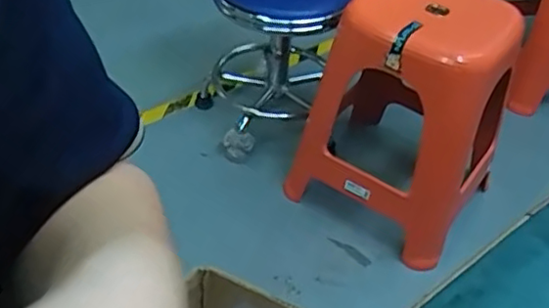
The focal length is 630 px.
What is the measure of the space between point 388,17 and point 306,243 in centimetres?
50.0

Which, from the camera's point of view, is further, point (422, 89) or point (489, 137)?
point (489, 137)

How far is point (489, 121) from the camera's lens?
4.068ft

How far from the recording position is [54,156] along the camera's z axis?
0.29 m

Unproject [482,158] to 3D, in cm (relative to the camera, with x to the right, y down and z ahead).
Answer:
(43.2, 1.0, 129.0)

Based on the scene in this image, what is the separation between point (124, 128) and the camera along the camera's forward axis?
34.4 centimetres

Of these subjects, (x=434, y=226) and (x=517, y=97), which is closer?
(x=434, y=226)

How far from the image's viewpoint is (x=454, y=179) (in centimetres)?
108.7

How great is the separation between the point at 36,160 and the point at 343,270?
100.9 centimetres

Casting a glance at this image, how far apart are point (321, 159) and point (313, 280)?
9.29 inches

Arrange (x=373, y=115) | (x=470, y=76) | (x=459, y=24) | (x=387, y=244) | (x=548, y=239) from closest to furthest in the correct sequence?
1. (x=548, y=239)
2. (x=470, y=76)
3. (x=459, y=24)
4. (x=387, y=244)
5. (x=373, y=115)

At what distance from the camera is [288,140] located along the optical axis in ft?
4.83

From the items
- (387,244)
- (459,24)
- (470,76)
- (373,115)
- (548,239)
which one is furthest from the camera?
(373,115)

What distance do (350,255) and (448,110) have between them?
0.38m

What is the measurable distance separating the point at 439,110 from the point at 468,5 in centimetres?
22.0

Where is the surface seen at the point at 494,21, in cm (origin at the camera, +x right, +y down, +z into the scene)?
(38.3, -23.1, 107.3)

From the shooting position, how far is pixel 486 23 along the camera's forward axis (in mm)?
1068

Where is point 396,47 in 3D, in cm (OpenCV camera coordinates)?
(20.6, -18.0, 105.0)

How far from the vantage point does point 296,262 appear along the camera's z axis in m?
1.29

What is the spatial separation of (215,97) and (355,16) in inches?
19.98

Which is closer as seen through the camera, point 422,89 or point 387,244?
point 422,89

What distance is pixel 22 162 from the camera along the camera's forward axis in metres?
0.27

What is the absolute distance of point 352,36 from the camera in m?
1.16
